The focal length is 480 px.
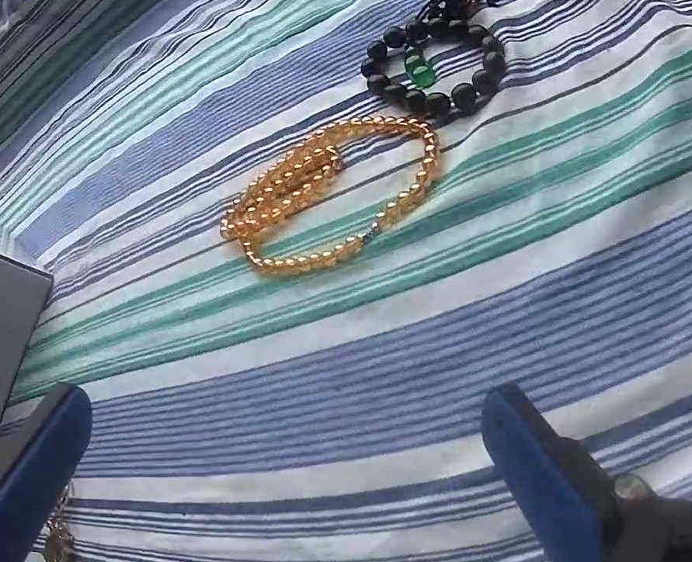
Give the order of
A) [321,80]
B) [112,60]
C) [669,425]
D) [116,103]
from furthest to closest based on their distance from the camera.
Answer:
[112,60], [116,103], [321,80], [669,425]

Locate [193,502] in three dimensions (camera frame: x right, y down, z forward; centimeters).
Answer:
(-7.6, 11.9, 22.3)

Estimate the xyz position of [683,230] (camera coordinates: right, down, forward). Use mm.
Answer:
(138, -17, 158)

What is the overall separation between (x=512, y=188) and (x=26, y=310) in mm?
370

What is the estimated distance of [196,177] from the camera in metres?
0.298

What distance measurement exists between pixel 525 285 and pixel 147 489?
0.226m

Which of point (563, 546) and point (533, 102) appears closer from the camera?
point (563, 546)

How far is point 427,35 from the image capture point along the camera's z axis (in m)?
0.240

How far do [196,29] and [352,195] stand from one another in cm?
26.0

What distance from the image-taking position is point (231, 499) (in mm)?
215

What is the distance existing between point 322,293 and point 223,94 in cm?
17.9

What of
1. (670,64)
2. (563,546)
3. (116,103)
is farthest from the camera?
(116,103)

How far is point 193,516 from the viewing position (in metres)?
0.221

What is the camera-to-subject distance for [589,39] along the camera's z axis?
0.640ft

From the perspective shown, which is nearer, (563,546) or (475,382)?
(563,546)

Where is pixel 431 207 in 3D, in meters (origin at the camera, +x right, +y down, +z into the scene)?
(0.039, -0.032, 0.212)

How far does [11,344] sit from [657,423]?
43.6cm

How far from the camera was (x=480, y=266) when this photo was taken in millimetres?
197

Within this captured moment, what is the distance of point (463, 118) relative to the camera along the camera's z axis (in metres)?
0.221

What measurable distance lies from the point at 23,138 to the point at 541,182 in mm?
606

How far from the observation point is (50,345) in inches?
12.78

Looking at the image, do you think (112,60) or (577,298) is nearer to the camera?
(577,298)

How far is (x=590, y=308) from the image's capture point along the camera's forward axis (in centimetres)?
17.0
